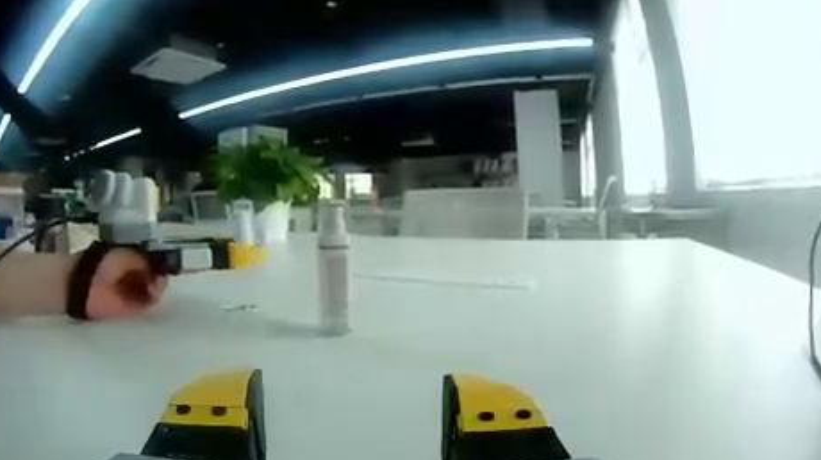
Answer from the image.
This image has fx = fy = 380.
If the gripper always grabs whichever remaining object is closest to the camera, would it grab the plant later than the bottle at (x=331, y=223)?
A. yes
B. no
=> A
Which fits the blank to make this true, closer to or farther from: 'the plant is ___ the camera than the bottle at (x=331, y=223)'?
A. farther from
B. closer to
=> A
